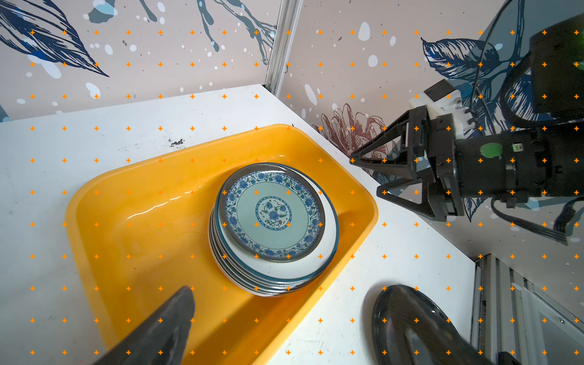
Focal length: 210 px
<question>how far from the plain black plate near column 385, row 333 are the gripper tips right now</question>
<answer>263 millimeters.</answer>
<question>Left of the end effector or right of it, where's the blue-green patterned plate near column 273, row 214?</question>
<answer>Left.</answer>
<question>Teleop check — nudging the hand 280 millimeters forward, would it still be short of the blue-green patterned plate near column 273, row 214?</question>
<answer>No.</answer>
